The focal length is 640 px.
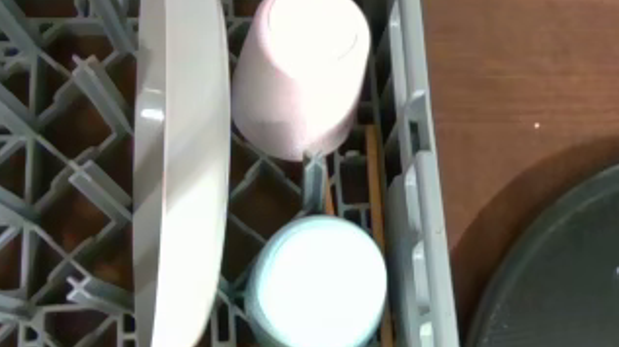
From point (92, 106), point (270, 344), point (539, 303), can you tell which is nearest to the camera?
point (270, 344)

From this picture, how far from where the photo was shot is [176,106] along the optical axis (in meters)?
0.218

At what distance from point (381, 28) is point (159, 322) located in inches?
9.69

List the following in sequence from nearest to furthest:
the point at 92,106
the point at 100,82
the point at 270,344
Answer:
the point at 270,344, the point at 100,82, the point at 92,106

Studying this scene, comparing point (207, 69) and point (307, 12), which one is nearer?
point (207, 69)

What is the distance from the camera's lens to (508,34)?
17.43 inches

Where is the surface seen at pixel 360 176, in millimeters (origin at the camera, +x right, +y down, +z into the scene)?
(32, 2, 392)

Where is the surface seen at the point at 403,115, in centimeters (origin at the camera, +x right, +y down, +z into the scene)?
(5.0, -3.0, 33.6)

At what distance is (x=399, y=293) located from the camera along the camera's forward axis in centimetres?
34.4

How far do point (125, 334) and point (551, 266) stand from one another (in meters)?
0.255

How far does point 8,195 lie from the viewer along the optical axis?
1.164ft

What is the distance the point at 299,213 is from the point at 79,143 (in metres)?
0.140

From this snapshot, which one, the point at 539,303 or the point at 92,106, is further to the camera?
the point at 92,106

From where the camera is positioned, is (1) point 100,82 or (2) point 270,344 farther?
(1) point 100,82

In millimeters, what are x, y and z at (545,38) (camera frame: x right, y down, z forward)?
(170, -98, 442)

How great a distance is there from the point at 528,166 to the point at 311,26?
0.601 feet

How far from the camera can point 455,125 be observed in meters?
0.419

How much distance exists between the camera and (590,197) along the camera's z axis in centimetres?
39.5

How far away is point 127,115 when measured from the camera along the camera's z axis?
38.6cm

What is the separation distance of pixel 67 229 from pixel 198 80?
0.205 m

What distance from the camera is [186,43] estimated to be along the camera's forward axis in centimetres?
22.4

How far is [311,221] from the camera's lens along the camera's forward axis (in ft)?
0.937

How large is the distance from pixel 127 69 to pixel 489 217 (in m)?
0.245
